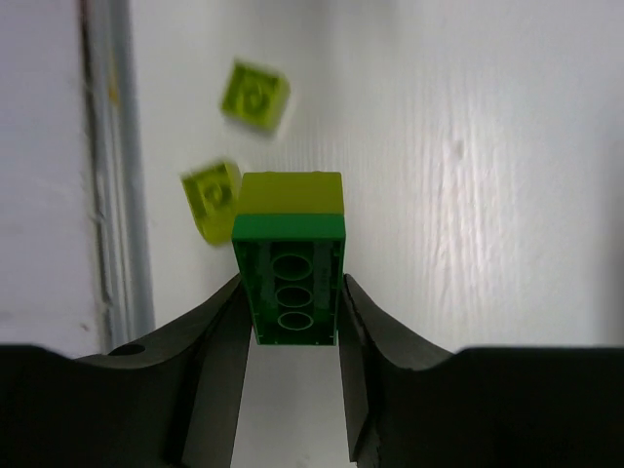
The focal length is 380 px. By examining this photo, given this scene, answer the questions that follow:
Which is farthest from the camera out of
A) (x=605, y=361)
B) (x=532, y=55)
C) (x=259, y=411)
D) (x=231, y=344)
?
(x=259, y=411)

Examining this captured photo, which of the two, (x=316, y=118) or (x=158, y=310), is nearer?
(x=316, y=118)

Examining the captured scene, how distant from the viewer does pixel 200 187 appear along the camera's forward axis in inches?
9.28

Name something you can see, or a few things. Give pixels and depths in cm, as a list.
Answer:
- dark green brick (290, 284): 12.3 cm
- lime brick (291, 193): 11.5 cm

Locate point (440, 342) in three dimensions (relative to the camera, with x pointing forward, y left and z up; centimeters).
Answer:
(23.3, -7.8, -6.3)

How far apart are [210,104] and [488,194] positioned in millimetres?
185

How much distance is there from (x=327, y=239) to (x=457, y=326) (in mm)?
161

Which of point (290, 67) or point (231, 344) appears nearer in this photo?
point (231, 344)

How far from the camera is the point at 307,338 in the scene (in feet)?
0.49

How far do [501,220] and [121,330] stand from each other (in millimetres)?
266

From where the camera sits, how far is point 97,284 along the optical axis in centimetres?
27.2

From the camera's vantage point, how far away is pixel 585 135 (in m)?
0.21

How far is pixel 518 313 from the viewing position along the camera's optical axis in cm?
22.4

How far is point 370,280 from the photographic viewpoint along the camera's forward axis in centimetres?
23.9

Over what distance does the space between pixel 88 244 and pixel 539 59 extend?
312mm

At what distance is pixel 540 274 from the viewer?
8.69 inches

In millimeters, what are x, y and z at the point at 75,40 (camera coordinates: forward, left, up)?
(263, 165, 139)

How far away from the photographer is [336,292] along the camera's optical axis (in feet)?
0.41
